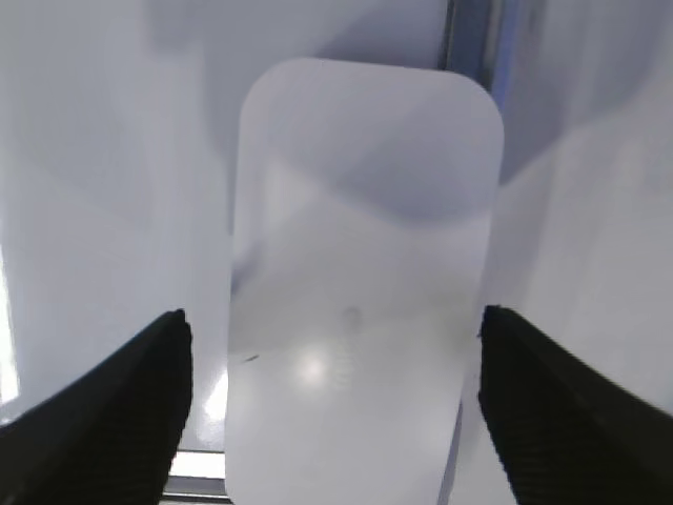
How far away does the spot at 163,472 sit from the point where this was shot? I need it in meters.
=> approx. 0.103 m
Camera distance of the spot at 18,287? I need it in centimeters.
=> approx. 17.1 cm
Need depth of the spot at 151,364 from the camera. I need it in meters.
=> approx. 0.095 m
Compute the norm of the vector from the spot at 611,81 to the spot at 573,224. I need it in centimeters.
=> approx. 4.5 cm
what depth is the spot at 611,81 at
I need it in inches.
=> approx. 6.1 in
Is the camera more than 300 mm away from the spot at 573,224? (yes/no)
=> no
